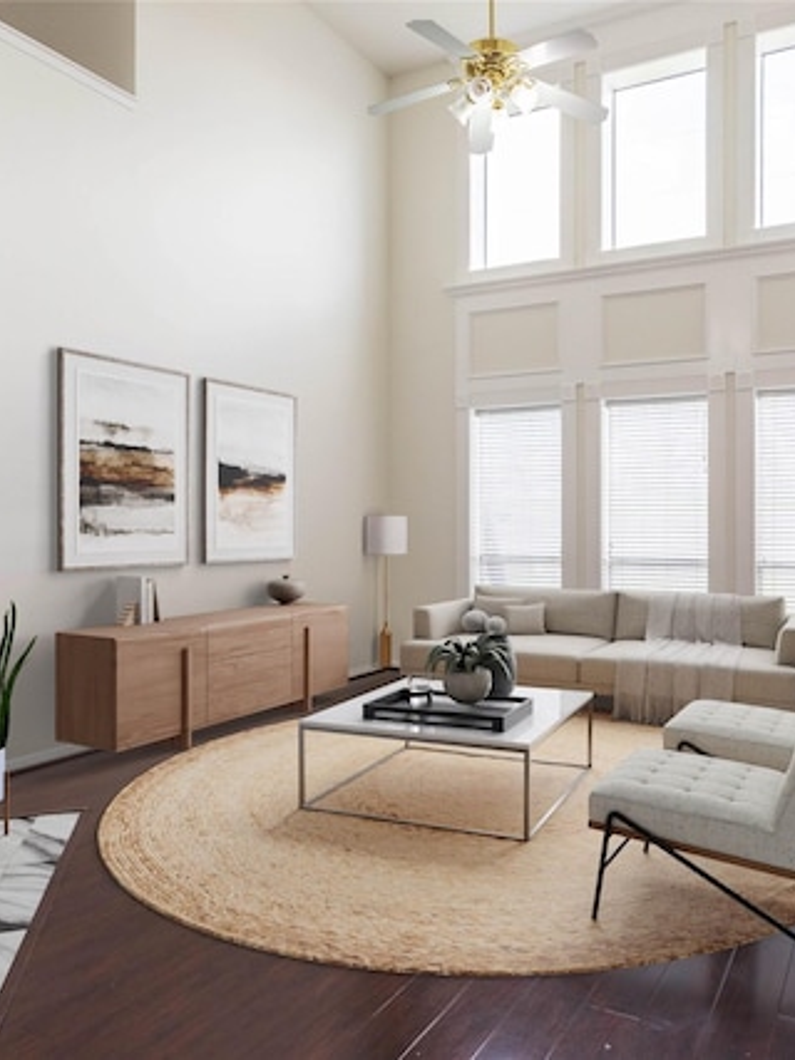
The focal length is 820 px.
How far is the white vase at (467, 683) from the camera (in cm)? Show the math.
Edge pixels: (443, 685), (492, 685)
Physical size ≈ 22.6 cm
Size in pixels = 492 - 443 = 49 px
Depth = focal length × physical size / size in pixels = 820 × 22.6 / 49 = 378.2 cm
